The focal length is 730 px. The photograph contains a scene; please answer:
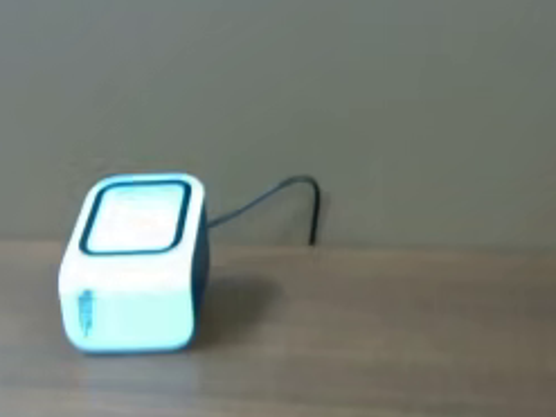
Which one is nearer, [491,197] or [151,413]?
[151,413]

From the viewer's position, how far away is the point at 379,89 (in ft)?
1.920

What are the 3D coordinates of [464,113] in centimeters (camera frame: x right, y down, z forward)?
(14.9, -7.5, 57.6)

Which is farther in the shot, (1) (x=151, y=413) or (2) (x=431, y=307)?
(2) (x=431, y=307)

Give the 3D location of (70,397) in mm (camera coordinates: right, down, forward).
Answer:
(-127, 118, 457)

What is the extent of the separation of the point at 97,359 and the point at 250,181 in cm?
21.7

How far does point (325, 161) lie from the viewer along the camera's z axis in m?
0.619

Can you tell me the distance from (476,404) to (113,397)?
22.0 centimetres

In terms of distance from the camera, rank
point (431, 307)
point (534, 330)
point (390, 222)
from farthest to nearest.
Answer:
point (390, 222) → point (431, 307) → point (534, 330)

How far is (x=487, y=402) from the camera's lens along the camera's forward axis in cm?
40.9

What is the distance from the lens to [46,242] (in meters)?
0.702

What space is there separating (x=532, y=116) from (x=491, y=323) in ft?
0.576

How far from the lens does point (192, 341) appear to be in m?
0.506

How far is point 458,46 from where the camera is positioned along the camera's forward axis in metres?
0.558

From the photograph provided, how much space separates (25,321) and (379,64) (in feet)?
1.092

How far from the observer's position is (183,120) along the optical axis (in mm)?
636

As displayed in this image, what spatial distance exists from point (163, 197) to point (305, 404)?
19.6cm

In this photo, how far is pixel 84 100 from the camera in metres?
0.651

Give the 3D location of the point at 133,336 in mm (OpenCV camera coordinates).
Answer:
(-95, 86, 493)

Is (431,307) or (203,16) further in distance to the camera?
(203,16)

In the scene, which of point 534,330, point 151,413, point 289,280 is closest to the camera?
point 151,413

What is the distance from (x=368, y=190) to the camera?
0.620 m

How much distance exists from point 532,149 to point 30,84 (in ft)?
1.401
